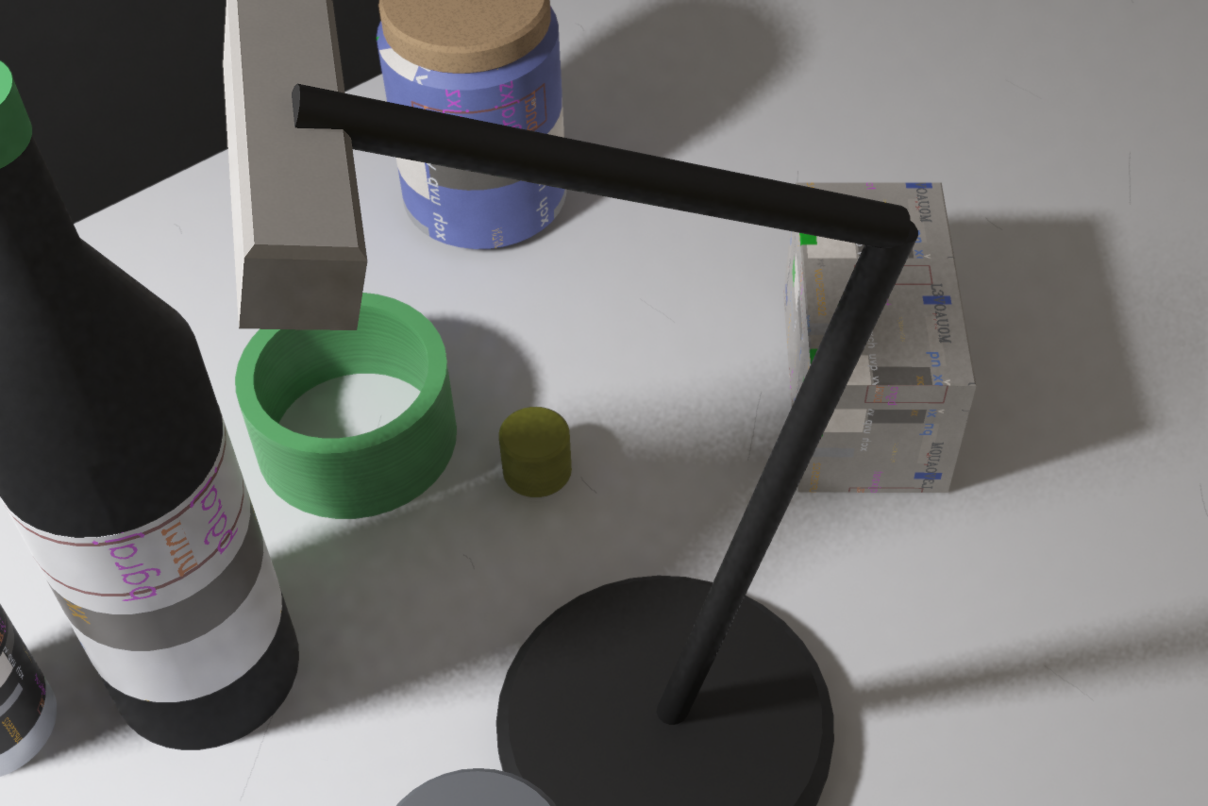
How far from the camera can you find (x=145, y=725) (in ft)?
1.97

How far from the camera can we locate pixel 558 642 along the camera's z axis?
619 millimetres

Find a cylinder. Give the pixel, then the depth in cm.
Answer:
(535, 451), 66.6 cm

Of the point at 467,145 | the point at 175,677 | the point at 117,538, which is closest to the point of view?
the point at 467,145

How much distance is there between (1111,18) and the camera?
0.89m

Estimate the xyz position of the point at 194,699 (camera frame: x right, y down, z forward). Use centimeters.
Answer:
(-15.4, 11.2, 58.2)

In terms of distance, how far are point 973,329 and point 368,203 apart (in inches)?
12.38

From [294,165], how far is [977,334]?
0.48m

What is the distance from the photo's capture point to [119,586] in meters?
0.52

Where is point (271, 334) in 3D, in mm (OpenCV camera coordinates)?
(-147, -30, 685)

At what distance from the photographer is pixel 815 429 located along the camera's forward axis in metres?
0.46

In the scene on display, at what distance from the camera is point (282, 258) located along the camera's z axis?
315mm

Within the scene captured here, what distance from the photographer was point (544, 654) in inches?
24.22

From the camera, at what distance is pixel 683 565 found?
0.66 metres

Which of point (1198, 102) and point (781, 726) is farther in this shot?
point (1198, 102)

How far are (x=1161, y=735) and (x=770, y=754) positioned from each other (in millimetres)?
157

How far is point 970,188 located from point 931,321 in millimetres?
185

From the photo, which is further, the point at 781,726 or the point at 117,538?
the point at 781,726
